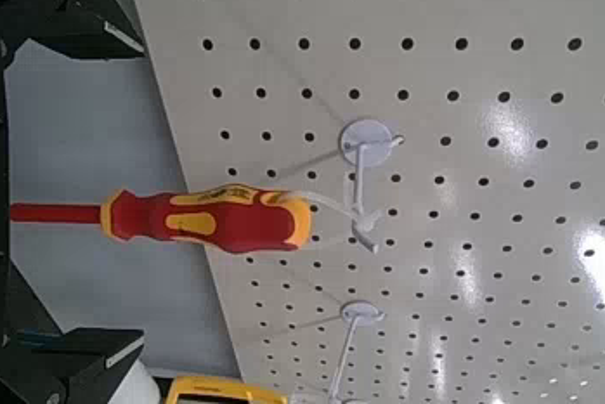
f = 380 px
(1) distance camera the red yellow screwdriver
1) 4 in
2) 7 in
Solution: 2)
